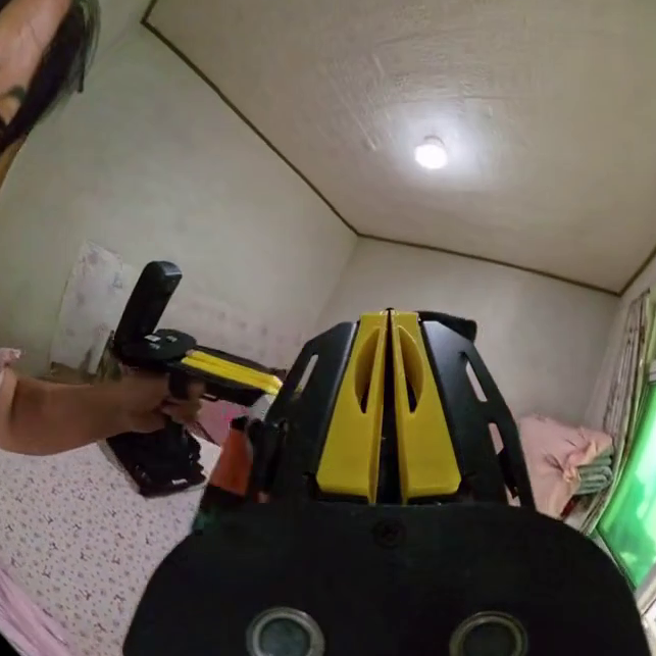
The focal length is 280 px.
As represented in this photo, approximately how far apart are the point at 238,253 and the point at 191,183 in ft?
2.596

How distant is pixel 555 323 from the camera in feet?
6.558

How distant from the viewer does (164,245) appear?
2.207 metres

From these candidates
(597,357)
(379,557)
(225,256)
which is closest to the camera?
(379,557)

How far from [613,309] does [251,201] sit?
3582 mm

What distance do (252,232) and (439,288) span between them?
1.981 m

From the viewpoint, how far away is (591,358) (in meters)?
1.737

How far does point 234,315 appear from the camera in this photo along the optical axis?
9.359 ft

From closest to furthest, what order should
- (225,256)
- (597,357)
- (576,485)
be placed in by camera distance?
(576,485) → (597,357) → (225,256)

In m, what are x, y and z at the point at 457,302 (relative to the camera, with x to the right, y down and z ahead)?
(1.273, -0.250, 2.607)

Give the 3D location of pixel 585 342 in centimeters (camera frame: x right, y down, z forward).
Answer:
(219.8, 15.6, 180.1)

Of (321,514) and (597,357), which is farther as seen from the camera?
(597,357)

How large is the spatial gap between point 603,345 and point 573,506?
150.0 cm

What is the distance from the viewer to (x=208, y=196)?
2315mm

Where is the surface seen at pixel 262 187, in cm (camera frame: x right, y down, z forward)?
(-69.0, -136.8, 261.8)

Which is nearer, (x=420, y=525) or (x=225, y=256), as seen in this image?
(x=420, y=525)

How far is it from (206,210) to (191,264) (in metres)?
0.493

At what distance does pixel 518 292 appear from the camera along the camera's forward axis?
2.273m

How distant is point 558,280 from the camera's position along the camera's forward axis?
207.0cm

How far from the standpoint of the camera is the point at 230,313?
2.807 metres

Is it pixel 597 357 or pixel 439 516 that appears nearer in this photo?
pixel 439 516

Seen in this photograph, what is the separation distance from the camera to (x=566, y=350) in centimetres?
188.4

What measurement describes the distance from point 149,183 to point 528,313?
3489mm
